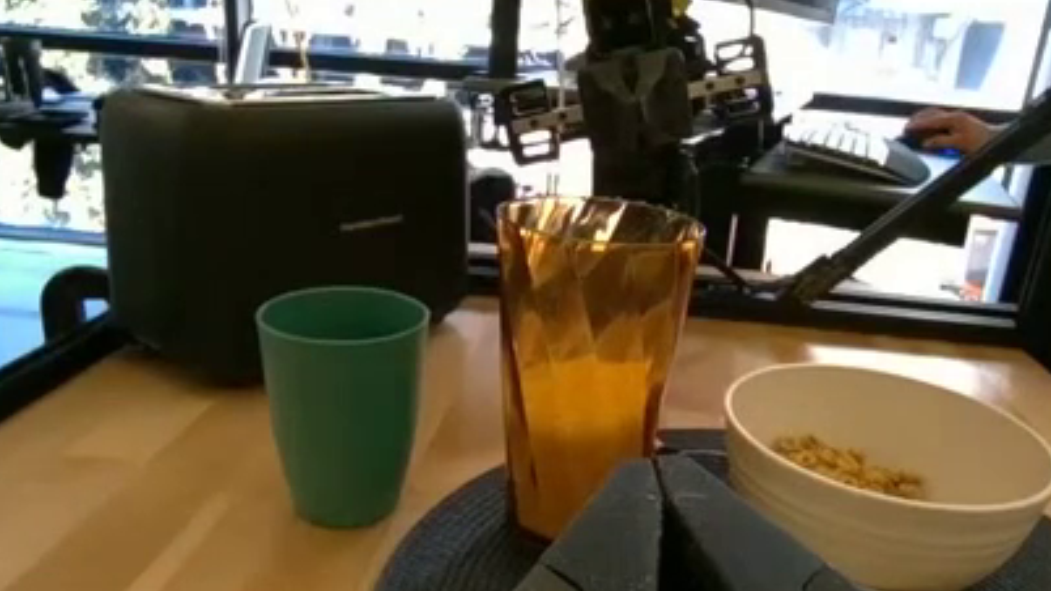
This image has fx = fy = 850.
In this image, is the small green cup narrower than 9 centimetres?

Yes

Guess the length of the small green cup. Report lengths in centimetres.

11.5 centimetres

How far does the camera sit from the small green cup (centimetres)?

39.3 centimetres

